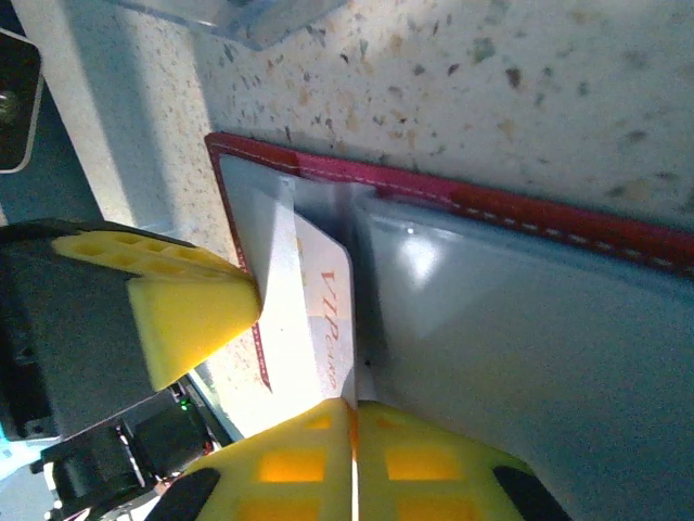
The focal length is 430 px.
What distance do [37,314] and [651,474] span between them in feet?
0.46

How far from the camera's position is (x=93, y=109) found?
303 mm

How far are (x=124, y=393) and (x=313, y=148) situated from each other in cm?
9.1

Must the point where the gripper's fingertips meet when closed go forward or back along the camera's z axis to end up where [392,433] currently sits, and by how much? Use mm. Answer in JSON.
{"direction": "back", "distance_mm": 19}

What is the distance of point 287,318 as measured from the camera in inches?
5.17

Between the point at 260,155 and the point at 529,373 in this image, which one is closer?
the point at 529,373

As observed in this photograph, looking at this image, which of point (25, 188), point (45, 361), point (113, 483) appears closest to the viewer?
point (45, 361)

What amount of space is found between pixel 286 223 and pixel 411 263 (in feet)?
0.14

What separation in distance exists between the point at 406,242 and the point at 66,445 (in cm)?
43.8

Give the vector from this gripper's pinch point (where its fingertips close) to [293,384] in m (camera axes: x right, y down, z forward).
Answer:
(-0.021, 0.008, 0.059)

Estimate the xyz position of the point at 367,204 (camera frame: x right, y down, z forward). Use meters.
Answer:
(0.004, -0.012, 0.082)

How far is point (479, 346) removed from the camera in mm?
74

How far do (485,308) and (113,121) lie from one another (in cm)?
27.4

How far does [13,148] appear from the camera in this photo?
5.55 inches

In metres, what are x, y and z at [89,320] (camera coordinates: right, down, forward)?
(-0.072, 0.016, 0.117)

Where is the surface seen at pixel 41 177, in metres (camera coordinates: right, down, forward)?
(-0.415, -0.118, 0.567)

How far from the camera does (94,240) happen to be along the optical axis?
0.450 feet

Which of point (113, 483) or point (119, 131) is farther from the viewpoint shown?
point (113, 483)

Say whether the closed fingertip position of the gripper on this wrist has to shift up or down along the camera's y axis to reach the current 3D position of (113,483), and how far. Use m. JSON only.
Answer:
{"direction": "down", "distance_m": 0.163}

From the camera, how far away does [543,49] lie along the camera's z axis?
0.05 m

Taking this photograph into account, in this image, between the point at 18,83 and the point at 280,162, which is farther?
the point at 18,83

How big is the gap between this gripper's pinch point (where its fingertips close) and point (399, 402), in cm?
1.6

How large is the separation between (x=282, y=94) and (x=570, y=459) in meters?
0.09

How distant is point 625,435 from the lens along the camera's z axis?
5.8 cm

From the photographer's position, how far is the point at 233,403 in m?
0.31

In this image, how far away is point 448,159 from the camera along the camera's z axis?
65 millimetres

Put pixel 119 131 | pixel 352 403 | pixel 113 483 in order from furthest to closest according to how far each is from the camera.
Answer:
pixel 113 483 > pixel 119 131 > pixel 352 403
